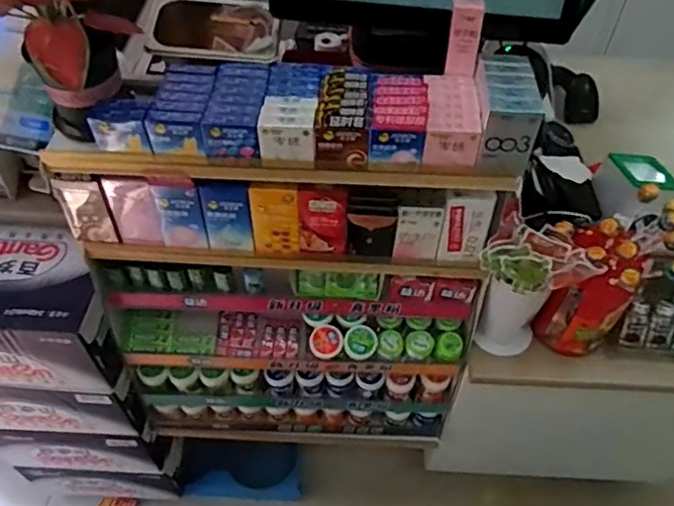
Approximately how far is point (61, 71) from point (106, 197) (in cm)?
20.0

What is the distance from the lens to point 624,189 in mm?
940

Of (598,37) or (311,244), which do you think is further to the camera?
(598,37)

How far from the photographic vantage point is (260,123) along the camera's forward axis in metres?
0.680

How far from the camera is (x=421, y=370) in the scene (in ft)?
3.399

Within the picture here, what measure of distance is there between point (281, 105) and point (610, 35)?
170.3cm

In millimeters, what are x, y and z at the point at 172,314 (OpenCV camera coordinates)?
(-293, 110, 1045)

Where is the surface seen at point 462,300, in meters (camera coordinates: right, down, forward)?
(0.200, 0.076, 0.923)

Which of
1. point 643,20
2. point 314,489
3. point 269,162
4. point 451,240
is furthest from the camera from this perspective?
point 643,20

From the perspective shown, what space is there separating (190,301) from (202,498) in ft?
2.352

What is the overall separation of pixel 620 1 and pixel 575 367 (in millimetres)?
1474

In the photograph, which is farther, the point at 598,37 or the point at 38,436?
the point at 598,37

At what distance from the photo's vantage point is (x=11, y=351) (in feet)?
3.045

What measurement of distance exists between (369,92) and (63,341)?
597 millimetres

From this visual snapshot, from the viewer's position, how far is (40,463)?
1.257 metres

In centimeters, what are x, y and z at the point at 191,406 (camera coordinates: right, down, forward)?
(-28.8, 30.5, 115.4)

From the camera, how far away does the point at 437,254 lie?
828 millimetres

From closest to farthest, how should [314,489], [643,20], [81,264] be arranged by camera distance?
[81,264] → [314,489] → [643,20]

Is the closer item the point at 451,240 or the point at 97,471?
the point at 451,240

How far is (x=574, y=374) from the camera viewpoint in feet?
3.171

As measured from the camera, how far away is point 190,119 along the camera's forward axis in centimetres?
68.9

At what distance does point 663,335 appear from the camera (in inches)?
37.05

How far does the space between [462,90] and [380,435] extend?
73.5cm
